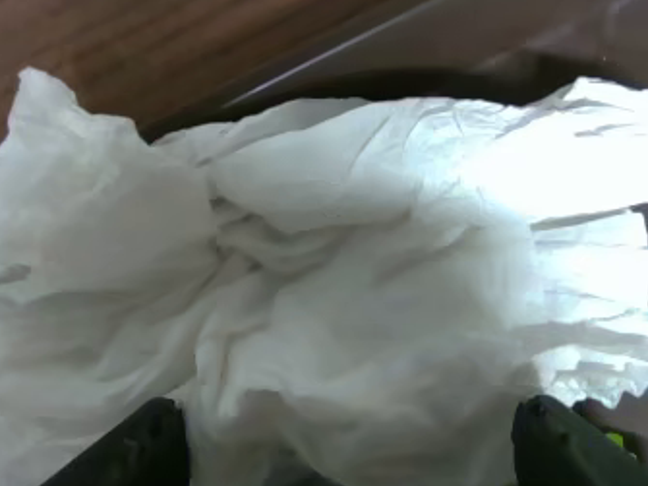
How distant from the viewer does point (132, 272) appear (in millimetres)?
102

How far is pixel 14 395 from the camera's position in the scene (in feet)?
0.33

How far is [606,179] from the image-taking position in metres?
0.10

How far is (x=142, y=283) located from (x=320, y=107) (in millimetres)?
41

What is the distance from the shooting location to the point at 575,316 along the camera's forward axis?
0.10 m

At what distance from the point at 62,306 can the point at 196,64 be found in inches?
2.10

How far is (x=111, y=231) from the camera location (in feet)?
0.33

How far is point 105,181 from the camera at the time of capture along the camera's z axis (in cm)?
10.0

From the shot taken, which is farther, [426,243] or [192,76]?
[192,76]

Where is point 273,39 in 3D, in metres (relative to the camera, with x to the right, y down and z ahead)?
(-0.010, -0.041, 0.124)

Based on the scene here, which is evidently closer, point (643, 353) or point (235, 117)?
point (643, 353)

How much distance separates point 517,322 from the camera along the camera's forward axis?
9.6cm

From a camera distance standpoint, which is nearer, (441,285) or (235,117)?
(441,285)

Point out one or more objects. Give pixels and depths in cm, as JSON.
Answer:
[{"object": "napkin", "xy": [300, 264], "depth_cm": 10.3}]

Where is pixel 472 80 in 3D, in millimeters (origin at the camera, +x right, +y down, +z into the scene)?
(29, -31, 118)

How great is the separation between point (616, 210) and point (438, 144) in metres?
0.03

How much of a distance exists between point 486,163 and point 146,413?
2.47 inches

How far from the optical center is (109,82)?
125 mm
